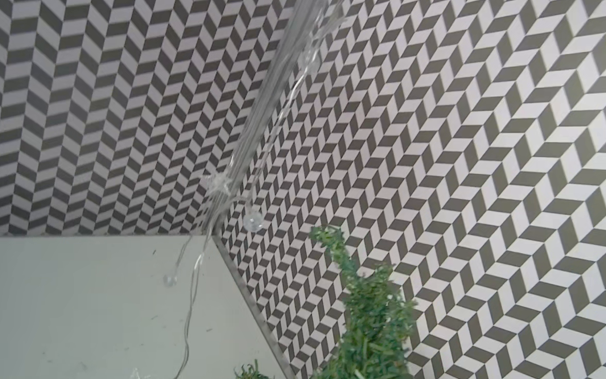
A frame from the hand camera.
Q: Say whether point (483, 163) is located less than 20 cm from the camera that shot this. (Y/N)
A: N
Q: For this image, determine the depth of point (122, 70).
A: ~58.9 cm
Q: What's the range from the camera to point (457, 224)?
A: ~45.8 cm
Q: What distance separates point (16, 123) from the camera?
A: ~55.6 cm
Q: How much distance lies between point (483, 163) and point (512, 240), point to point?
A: ~9.7 cm
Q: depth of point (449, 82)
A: ~48.4 cm
